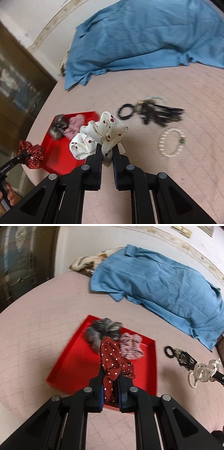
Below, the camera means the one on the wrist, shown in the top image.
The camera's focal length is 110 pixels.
Which object, the white cherry-print scrunchie near <97, 136> or the spot at <173, 142>, has more distance to the camera? -> The spot at <173, 142>
Depth-wise, the spot at <132, 154> or the red tray near <52, 151>: which comes first? -> The spot at <132, 154>
Which is nearest the camera out of the spot at <48, 75> and the spot at <111, 200>? -> The spot at <111, 200>
What's the distance to the spot at <87, 180> from the camera position in cm? -> 6.4cm
What depth would a depth sensor at the camera report for the spot at <164, 100> in cm? -> 28.1cm
For the log: distance between the red tray near <52, 151> and the white cherry-print scrunchie near <97, 136> in cm? -> 35.0cm
what is distance of the spot at <145, 82> to the camera
I need it in cm. -> 36.0cm
